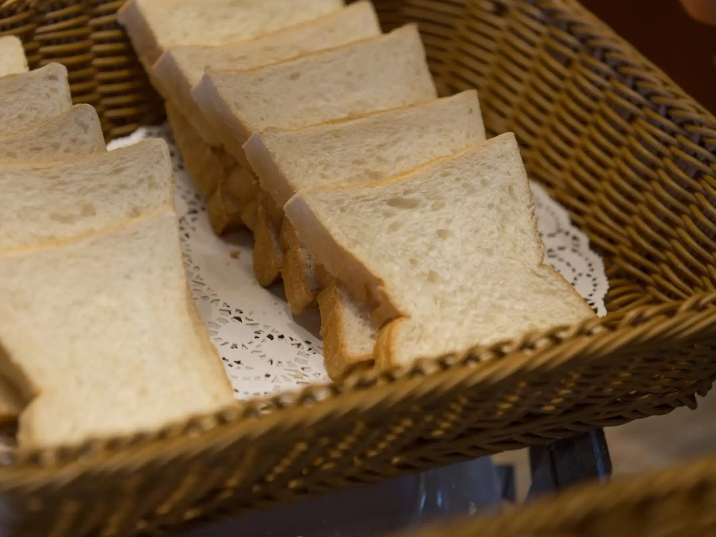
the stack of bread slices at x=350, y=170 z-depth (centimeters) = 73.7
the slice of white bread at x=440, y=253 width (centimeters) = 10.4
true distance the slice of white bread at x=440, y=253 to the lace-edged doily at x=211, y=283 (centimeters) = 12.4
